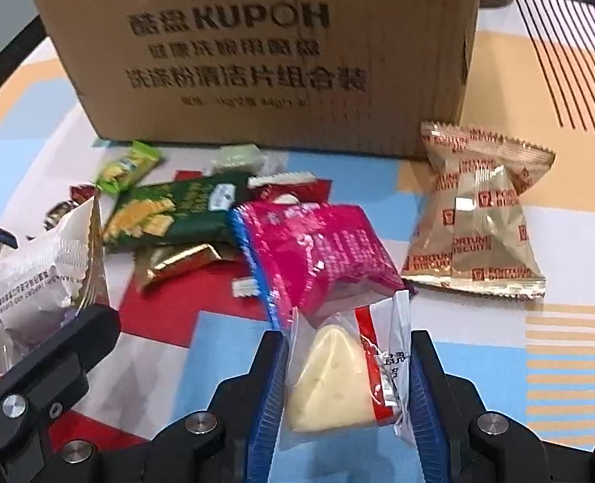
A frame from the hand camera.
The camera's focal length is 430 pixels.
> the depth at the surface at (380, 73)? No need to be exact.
Depth: 0.18 metres.
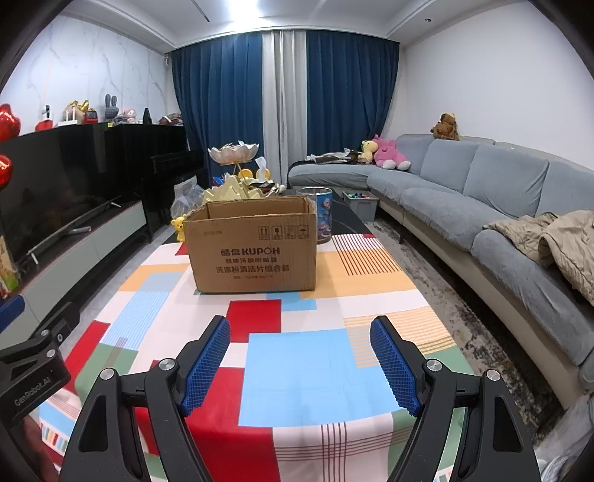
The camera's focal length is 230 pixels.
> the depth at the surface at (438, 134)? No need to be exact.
Depth: 1.74 metres.
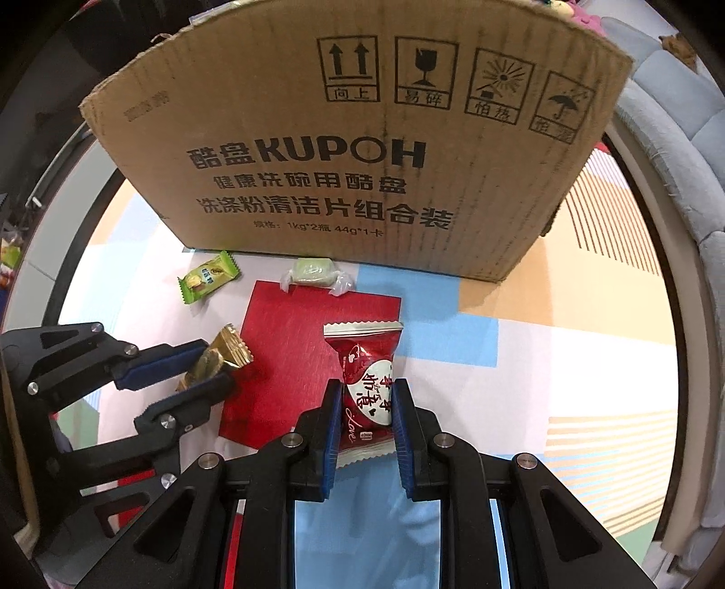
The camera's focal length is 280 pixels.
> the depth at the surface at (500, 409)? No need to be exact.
Depth: 0.14 metres.
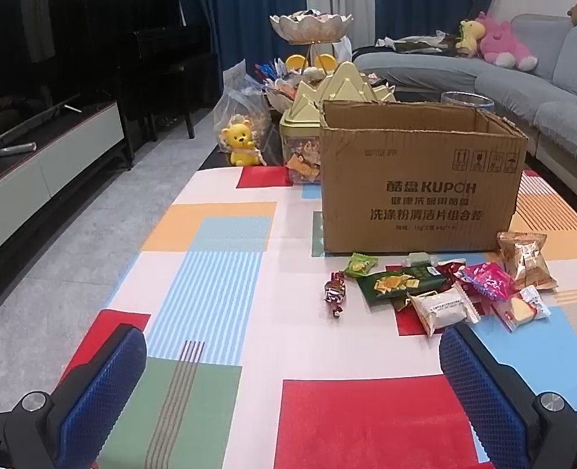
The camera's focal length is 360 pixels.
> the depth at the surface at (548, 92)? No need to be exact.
Depth: 1.27 metres.
